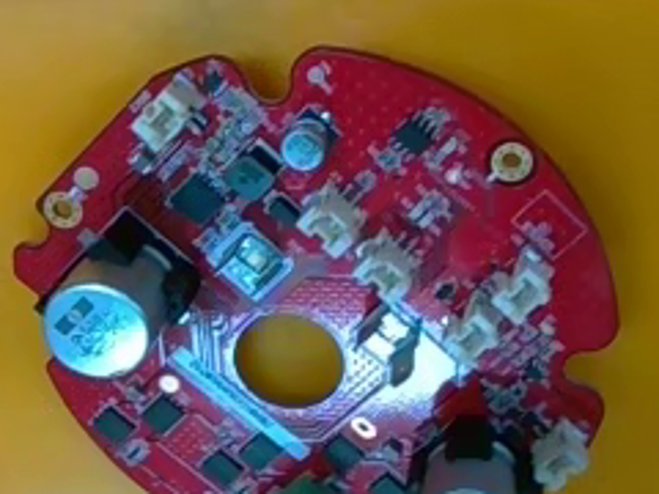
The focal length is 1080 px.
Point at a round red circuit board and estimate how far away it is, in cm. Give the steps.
Position in the image: (317, 344)
Edges: (127, 105), (446, 423)
Apparent size = sqrt((446 - 127)^2 + (423 - 105)^2) = 450 px
Physical size: about 7.2 cm
Depth = focal length * physical size / apparent size = 1080 * 7.2 / 450 = 17.3 cm
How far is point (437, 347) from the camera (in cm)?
17.3
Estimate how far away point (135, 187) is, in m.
0.164
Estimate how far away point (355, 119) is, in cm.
16.0
